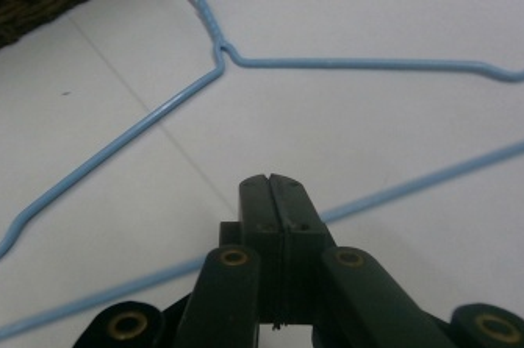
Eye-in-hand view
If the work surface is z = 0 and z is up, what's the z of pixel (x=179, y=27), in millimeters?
0 millimeters.
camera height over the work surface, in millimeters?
148 millimeters.
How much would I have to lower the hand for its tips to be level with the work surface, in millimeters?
42 millimeters.
